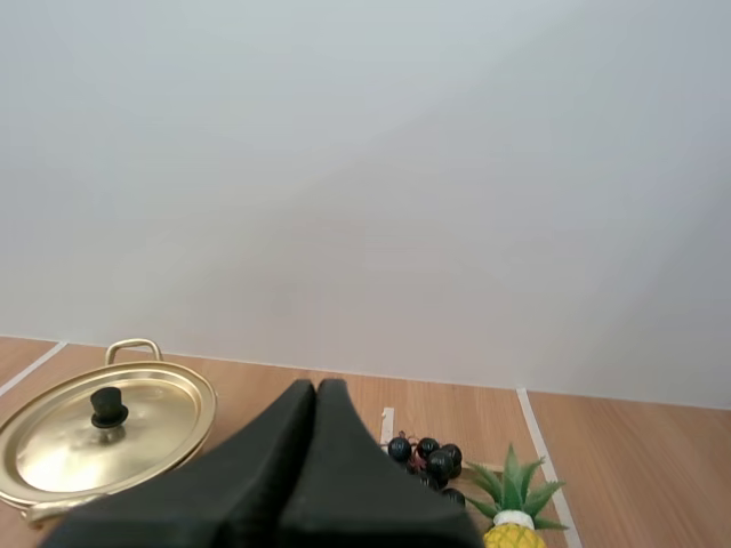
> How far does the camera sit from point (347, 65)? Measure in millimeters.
Approx. 411 millimeters
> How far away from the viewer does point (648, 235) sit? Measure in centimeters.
Approx. 46.3 centimeters
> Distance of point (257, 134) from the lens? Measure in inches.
Approx. 17.7 inches
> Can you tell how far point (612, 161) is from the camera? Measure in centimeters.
Approx. 43.0 centimeters
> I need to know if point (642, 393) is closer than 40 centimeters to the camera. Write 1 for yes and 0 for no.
0
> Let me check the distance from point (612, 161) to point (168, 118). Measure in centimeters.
Approx. 44.8 centimeters
